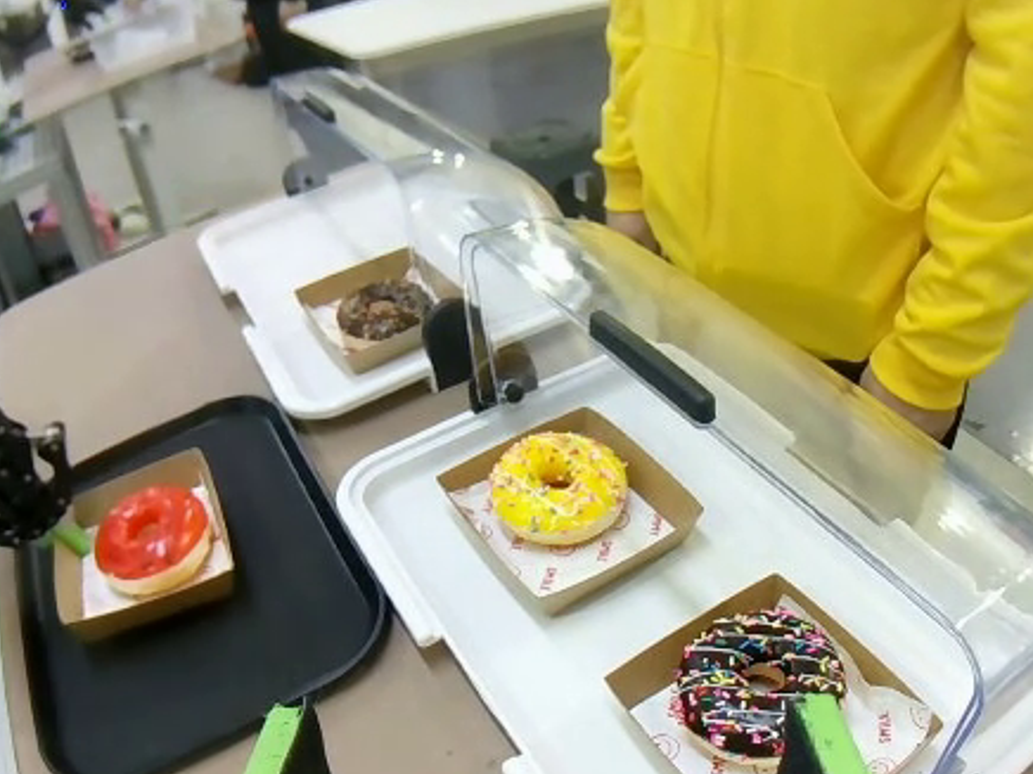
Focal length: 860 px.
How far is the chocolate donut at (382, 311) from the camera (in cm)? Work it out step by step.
Physical size ≈ 8.9 cm
Edge pixels: (341, 330), (424, 289)
Size in the image = √((424 − 341)² + (330 − 289)²) = 93 px
Depth = focal length × physical size ÷ size in the image = 860 × 8.9 ÷ 93 = 82.3 cm
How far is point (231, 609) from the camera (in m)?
0.560
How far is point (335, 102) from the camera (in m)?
0.763
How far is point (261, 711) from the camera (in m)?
0.492
